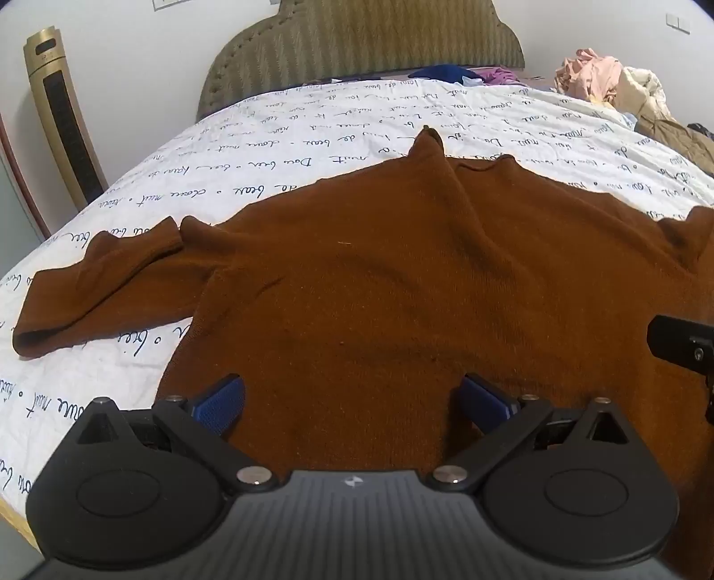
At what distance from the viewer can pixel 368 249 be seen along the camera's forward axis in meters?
0.237

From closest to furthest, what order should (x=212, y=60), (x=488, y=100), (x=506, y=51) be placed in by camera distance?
(x=488, y=100) < (x=212, y=60) < (x=506, y=51)

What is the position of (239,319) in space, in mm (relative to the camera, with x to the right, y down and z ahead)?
(-69, 13, 195)

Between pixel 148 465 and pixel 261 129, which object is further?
pixel 261 129

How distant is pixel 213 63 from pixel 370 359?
127.8 centimetres

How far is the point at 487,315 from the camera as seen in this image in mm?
183

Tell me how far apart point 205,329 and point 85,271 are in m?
0.165

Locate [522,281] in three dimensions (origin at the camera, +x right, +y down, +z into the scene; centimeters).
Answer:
(11.2, -1.1, 20.0)

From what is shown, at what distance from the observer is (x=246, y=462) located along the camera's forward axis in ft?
0.213

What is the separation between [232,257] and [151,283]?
7.4 cm

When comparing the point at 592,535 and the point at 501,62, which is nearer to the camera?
the point at 592,535

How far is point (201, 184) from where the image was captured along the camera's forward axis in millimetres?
356

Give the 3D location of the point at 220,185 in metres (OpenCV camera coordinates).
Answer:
(-0.153, -0.130, 0.351)

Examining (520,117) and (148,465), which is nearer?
(148,465)

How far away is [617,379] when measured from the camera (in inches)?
5.48

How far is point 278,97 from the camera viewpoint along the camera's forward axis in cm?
66.0

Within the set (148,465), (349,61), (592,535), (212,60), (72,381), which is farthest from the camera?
(349,61)

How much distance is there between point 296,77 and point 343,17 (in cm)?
36.0

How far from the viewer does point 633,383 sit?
0.442 feet

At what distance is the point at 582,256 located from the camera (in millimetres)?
215

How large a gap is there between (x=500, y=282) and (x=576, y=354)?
0.227 ft

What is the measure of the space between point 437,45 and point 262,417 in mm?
1884

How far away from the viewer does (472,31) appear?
4.527ft
